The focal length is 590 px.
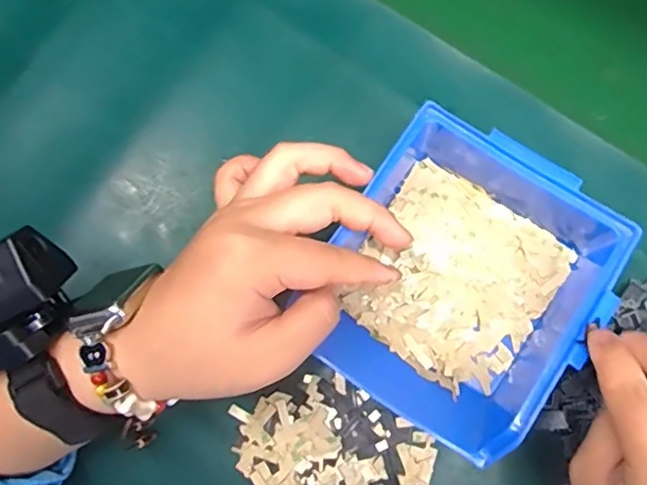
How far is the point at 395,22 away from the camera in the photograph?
362 millimetres

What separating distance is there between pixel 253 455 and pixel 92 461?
8.8 cm

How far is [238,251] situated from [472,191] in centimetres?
15.9

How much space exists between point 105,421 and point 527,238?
0.23 meters

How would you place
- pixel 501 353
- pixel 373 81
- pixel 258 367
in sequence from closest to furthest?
pixel 258 367
pixel 501 353
pixel 373 81

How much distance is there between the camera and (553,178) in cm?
27.4

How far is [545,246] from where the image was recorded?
322 mm

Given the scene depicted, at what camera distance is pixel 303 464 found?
318 mm

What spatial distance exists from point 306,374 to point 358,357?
34 mm

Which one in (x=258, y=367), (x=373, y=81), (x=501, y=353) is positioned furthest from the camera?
(x=373, y=81)

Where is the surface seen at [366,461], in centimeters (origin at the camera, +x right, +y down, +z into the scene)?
(2.4, 11.9, 31.9)

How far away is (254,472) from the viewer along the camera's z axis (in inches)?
12.63

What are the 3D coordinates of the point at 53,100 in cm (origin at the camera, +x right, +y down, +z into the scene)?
(-16.9, -8.9, 38.2)

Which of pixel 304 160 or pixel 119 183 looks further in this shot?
pixel 119 183

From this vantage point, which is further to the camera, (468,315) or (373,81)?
(373,81)

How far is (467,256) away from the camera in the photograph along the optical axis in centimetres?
32.3

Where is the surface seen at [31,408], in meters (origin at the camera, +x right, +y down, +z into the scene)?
(-0.126, 0.072, 0.264)

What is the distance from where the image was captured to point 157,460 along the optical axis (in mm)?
328

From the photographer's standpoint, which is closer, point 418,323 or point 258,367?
point 258,367

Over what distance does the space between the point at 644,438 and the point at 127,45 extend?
357 millimetres

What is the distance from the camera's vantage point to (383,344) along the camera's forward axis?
12.63 inches

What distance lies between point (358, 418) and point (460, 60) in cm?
21.6

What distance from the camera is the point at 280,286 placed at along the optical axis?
0.24m
